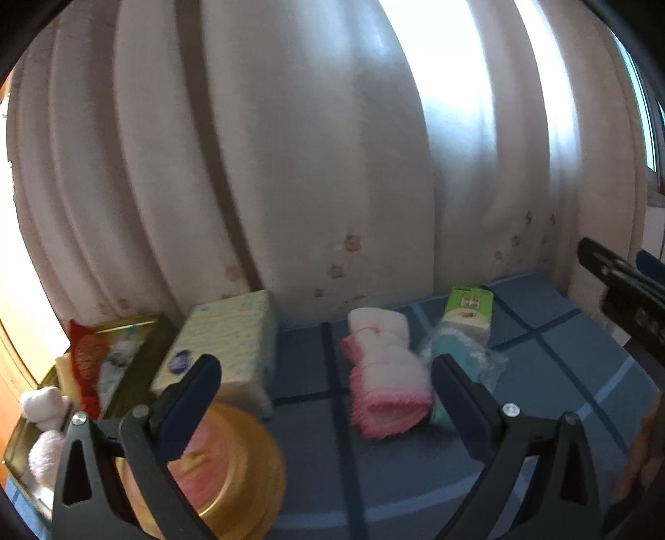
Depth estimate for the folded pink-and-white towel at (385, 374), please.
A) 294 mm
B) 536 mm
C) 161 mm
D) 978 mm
C
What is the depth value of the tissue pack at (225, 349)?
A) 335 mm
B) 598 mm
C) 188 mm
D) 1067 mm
C
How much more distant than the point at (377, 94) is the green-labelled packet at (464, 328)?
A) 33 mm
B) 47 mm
A
